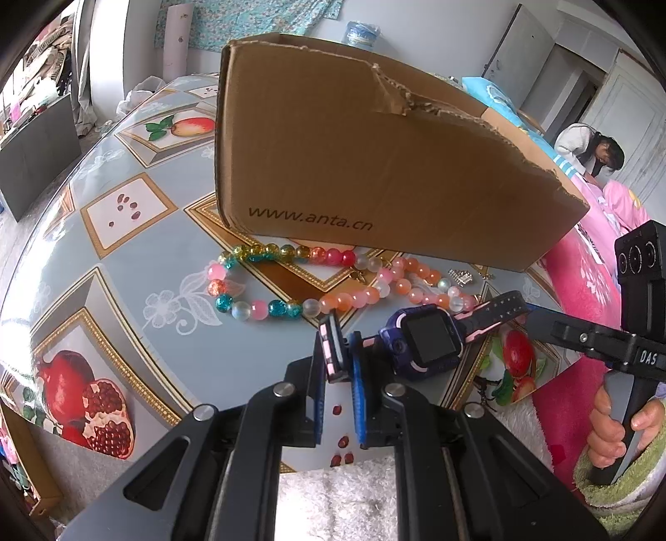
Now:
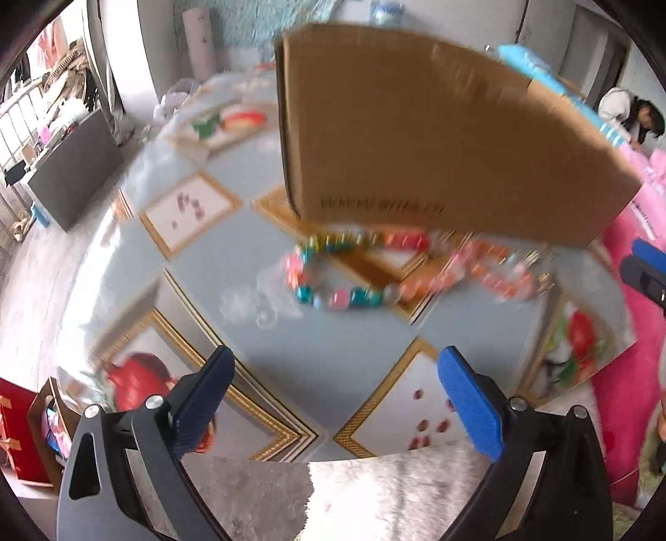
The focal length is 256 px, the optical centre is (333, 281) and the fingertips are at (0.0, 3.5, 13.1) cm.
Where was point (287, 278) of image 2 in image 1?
[208, 287]
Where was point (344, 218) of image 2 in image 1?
[271, 229]
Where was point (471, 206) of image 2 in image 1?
[400, 224]
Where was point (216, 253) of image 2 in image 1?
[146, 256]
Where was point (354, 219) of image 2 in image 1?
[281, 231]
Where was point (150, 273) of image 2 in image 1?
[83, 270]
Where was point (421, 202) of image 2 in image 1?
[349, 217]
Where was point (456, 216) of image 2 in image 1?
[386, 234]
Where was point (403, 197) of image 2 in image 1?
[331, 212]
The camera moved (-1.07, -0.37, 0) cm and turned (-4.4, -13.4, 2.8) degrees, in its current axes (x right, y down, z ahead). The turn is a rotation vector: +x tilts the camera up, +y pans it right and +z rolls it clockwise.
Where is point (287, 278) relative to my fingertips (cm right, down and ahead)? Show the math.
In image 1: (208, 287)
Lens distortion: too large to triangulate
Depth ≈ 13.9 cm
Right of the camera = (x - centre x) · depth / focal length = (287 - 333) · 13.9 / 256 = -2.5 cm
Down from the camera = (y - centre y) · depth / focal length = (278 - 281) · 13.9 / 256 = -0.2 cm
Offset = (right, down, depth) - fingertips = (-2.5, -0.2, 13.9) - (0.0, 3.5, 13.1) = (-2.5, -3.7, 0.8) cm
If I closed now, would that point be between the fingertips? no
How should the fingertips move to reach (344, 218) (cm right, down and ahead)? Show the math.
In image 1: (271, 229)
Lens distortion: too large to triangulate
Depth ≈ 15.6 cm
Right of the camera = (x - centre x) · depth / focal length = (344 - 333) · 15.6 / 256 = 0.7 cm
Down from the camera = (y - centre y) · depth / focal length = (218 - 281) · 15.6 / 256 = -3.8 cm
Offset = (right, down, depth) - fingertips = (0.7, -3.8, 15.6) - (0.0, 3.5, 13.1) = (0.7, -7.3, 2.5) cm
If I closed now, would that point be between the fingertips? no
